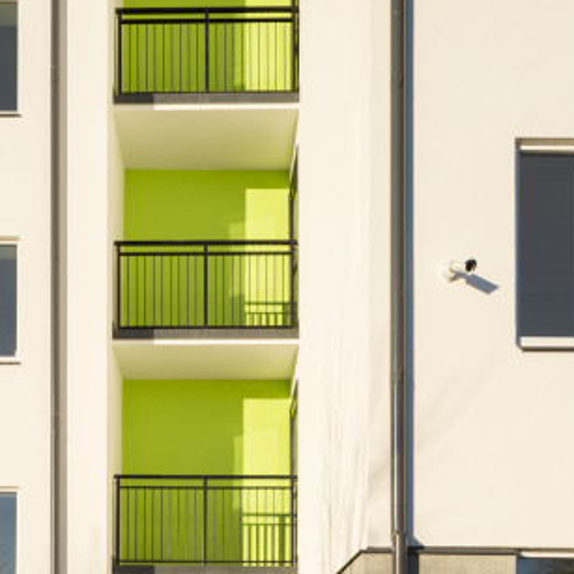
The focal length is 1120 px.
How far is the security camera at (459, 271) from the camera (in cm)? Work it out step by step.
Opposite edges: (444, 273), (477, 264)
Real size: about 23.0 cm
Apparent size = sqrt((477 - 444)^2 + (273 - 264)^2) = 34 px
Distance = focal length * real size / apparent size = 1120 * 23.0 / 34 = 757.6 cm
